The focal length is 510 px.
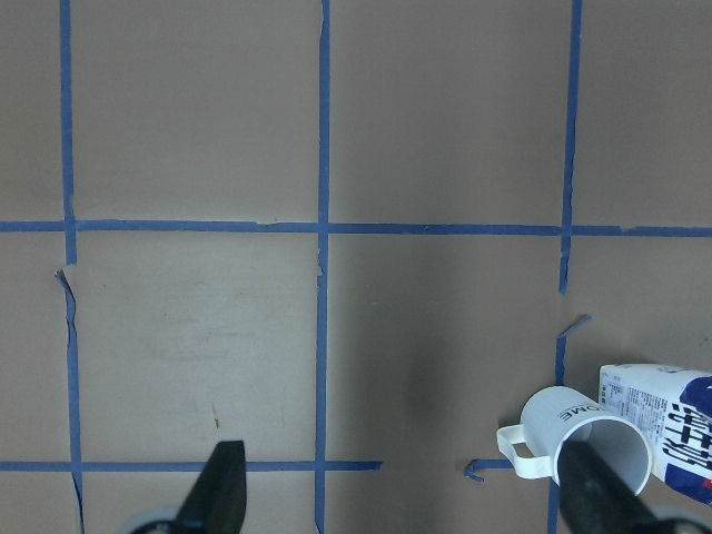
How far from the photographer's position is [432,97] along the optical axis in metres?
0.496

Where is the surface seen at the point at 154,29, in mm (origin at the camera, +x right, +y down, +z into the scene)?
(-193, -221, 480)

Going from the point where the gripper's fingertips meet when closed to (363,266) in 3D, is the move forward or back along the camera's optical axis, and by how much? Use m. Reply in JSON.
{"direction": "forward", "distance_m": 0.346}

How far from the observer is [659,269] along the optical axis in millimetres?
519

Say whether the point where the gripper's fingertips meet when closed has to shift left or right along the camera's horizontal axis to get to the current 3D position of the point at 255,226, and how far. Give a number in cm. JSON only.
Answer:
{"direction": "left", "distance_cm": 11.4}

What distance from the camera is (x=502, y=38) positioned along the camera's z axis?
494 millimetres

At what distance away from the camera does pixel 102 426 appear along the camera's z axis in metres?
0.508

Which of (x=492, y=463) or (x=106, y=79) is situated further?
(x=492, y=463)

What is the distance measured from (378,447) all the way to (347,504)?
0.067 m

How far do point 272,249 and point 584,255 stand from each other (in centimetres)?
31.1

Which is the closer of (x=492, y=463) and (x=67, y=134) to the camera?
(x=67, y=134)

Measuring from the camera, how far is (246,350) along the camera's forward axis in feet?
1.667

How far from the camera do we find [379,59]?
1.610 feet

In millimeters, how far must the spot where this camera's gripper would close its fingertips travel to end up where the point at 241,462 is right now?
49

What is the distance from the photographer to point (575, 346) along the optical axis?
0.522 metres

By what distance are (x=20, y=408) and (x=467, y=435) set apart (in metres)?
0.445

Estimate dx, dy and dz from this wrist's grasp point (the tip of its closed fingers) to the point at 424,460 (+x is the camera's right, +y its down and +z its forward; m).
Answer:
(0.053, 0.139, 0.364)

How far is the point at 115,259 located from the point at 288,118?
21.5 cm

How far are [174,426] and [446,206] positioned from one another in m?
0.347

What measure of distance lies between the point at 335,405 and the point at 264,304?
0.124 meters

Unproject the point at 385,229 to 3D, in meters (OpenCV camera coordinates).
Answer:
(0.024, -0.036, 0.504)

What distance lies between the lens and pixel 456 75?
49.5 cm

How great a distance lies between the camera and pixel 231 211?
0.497 m

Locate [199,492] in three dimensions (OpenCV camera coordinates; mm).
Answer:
(-37, 52, 117)
